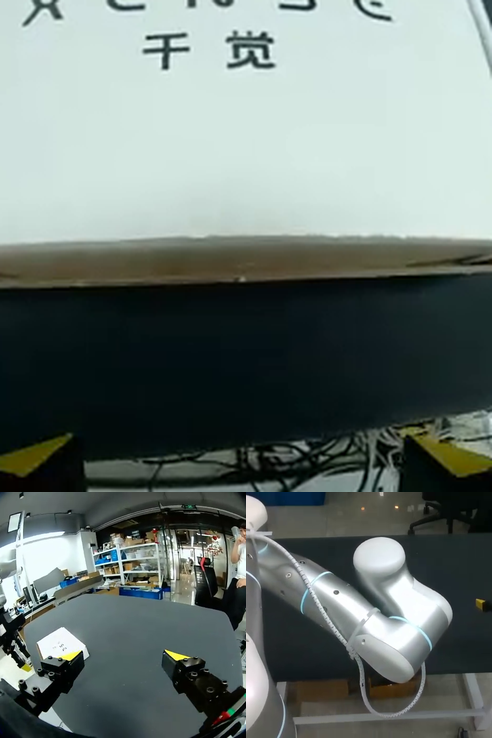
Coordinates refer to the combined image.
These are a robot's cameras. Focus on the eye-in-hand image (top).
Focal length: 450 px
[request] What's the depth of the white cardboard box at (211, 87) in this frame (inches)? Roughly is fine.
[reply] 5
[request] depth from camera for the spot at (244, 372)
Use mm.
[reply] 148
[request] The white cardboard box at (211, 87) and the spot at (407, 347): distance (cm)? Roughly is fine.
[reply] 11
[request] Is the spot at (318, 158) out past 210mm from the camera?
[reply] No
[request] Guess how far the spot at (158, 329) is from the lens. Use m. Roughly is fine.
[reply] 0.15
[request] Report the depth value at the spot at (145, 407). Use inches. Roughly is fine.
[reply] 6
